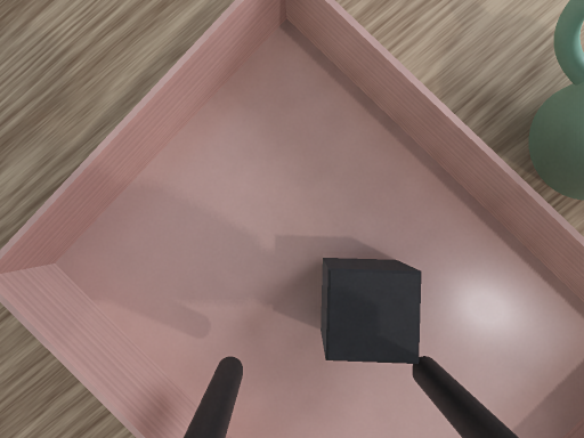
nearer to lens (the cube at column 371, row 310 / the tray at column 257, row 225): The cube
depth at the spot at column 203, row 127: 19.0 cm
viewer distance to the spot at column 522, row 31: 18.7 cm
